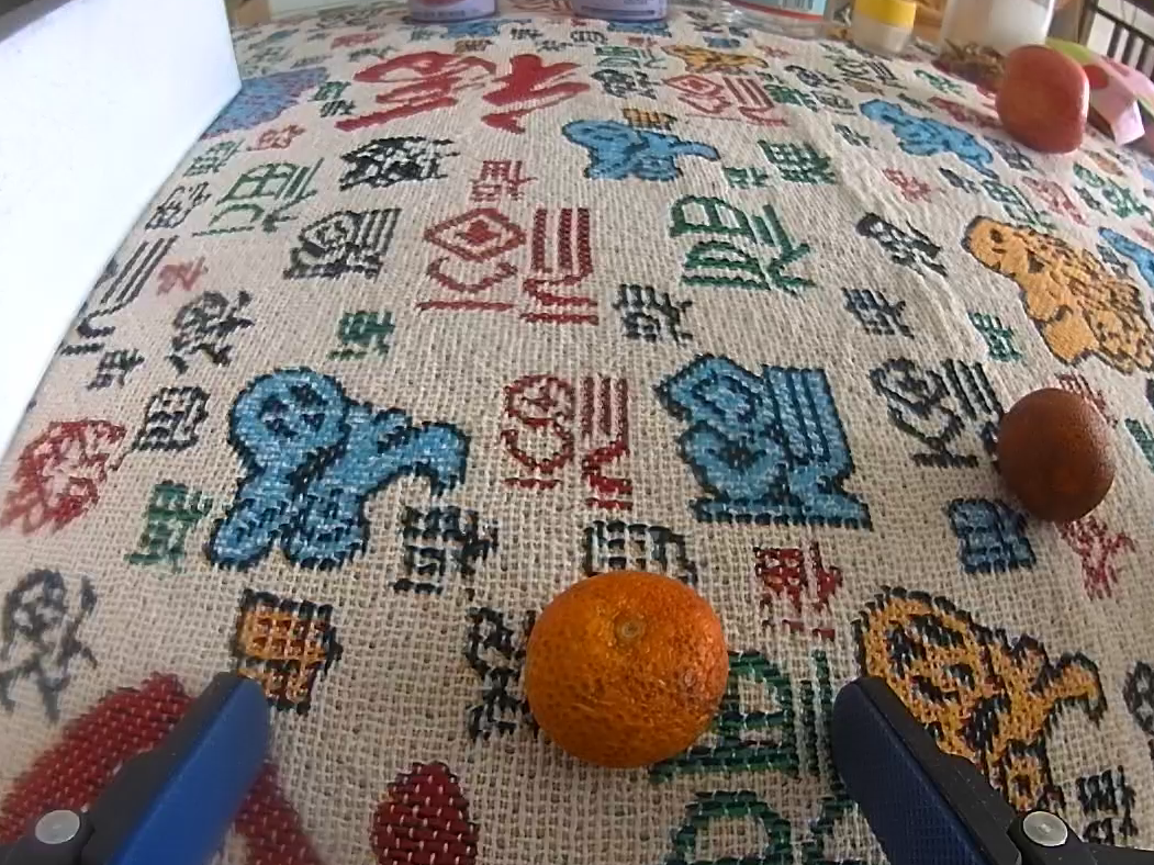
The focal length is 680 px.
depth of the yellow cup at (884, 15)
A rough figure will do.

348 millimetres.

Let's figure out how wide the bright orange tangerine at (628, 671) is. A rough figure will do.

31 millimetres.

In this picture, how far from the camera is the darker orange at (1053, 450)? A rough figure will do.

120 millimetres.

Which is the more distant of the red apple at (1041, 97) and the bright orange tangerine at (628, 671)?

The red apple.

